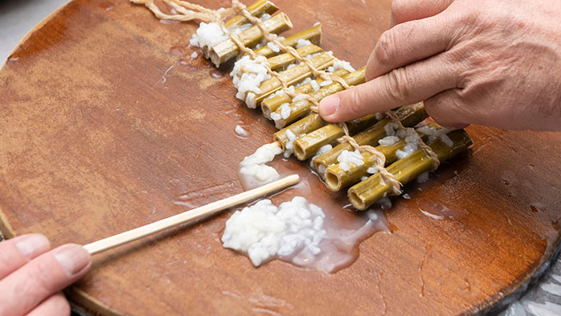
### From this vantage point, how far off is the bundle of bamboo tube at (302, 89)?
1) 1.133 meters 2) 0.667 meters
2) 0.667 meters

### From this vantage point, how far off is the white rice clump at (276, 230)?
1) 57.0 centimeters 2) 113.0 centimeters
1) 57.0 centimeters

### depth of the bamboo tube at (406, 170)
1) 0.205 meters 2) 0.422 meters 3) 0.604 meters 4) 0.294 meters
3) 0.604 meters

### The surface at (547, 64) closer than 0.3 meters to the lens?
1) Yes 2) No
2) No

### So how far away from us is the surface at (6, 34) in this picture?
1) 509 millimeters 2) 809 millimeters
2) 809 millimeters

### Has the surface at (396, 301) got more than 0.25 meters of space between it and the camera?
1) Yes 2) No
1) Yes

